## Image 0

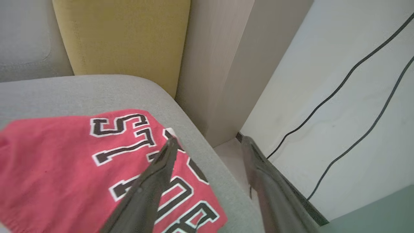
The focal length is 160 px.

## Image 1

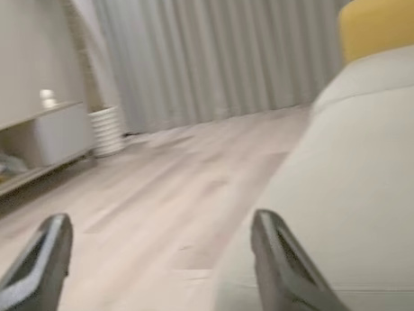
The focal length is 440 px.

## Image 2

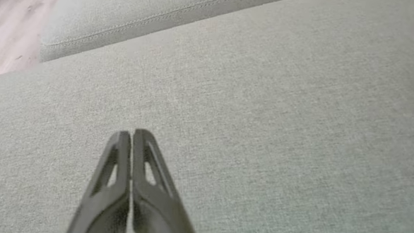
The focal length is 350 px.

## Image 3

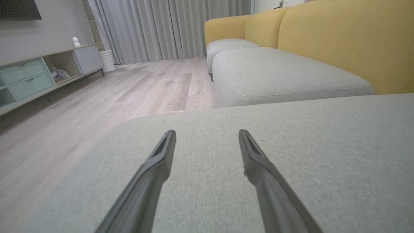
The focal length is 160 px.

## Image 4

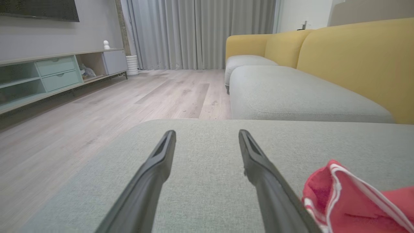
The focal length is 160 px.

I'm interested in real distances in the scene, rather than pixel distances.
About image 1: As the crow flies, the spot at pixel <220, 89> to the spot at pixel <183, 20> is 64 cm.
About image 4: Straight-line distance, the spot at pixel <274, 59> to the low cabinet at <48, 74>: 246 cm.
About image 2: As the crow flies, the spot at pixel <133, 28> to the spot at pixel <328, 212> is 48 cm.
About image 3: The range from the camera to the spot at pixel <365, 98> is 38 cm.
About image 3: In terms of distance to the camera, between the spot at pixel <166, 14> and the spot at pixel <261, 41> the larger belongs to the spot at pixel <166, 14>.
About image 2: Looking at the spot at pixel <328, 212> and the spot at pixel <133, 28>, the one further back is the spot at pixel <133, 28>.
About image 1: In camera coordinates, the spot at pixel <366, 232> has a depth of 57 cm.
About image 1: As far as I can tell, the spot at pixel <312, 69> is 356 cm from the camera.
